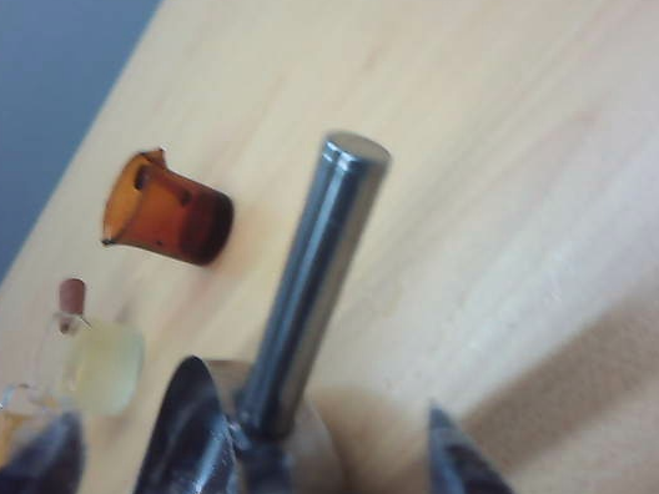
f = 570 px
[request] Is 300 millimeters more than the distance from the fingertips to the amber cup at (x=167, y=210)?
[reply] Yes.
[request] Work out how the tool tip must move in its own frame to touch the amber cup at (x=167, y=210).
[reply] 77 millimeters to the left, 96 millimeters down, 213 millimeters forward.
